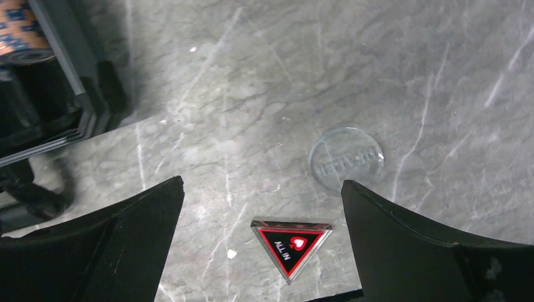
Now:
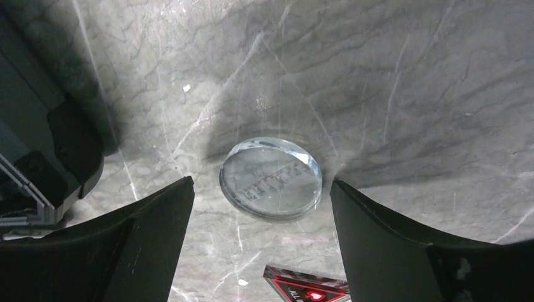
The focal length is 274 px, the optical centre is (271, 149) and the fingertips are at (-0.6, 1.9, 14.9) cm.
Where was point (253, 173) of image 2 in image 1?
[239, 109]
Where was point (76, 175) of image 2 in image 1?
[110, 107]
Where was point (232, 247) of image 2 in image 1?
[222, 204]
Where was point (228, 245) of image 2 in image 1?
[218, 201]
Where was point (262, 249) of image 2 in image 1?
[248, 199]
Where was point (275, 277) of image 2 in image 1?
[261, 226]
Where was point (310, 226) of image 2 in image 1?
[284, 161]
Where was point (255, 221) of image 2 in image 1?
[241, 165]
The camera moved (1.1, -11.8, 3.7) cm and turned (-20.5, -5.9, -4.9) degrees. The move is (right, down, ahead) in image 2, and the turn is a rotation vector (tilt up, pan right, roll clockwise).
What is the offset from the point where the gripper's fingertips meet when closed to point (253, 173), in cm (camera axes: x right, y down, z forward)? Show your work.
Match in image 1: (239, 109)
Lens distortion: small
Corrected for the turn = (239, 109) rotated by (20.5, 5.9, 4.9) degrees = (274, -3)
Shift in y = -3 - 173 = -176 px
Pixels from centre = -3 - 149 = -152 px
Depth = (focal length · move down - pixels from centre · move ahead) / shift = (274 · (-11.8) - (-152) · 3.7) / (-176) = (-3233.2 - (-562.4)) / (-176) = -2670.8 / (-176) = 15.2 cm
Right of the camera = (x - centre x) · depth / focal length = (253 - 271) · 15.2 / 274 = -1.0 cm
Down from the camera = (y - centre y) · depth / focal length = (173 - 149) · 15.2 / 274 = 1.3 cm
Offset = (right, down, depth) - fingertips = (-1.0, 1.3, 15.2) - (-0.6, 1.9, 14.9) = (-0.4, -0.6, 0.3) cm
Would the fingertips close on that exact spot? maybe
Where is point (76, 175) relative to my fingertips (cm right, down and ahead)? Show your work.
Match in image 1: (110, 107)
Lens distortion: small
Corrected for the turn = (110, 107) rotated by (20.5, 5.9, 4.9) degrees = (136, -13)
Shift in y = -13 - 175 = -188 px
Pixels from centre = -13 - 149 = -162 px
Depth = (focal length · move down - pixels from centre · move ahead) / shift = (274 · (-11.8) - (-162) · 3.7) / (-188) = (-3233.2 - (-599.4)) / (-188) = -2633.8 / (-188) = 14.0 cm
Right of the camera ≈ -10.1 cm
Down from the camera ≈ 1.4 cm
Offset = (right, down, depth) - fingertips = (-10.1, 1.4, 14.0) - (-0.6, 1.9, 14.9) = (-9.5, -0.5, -0.9) cm
Would the fingertips close on that exact spot? no
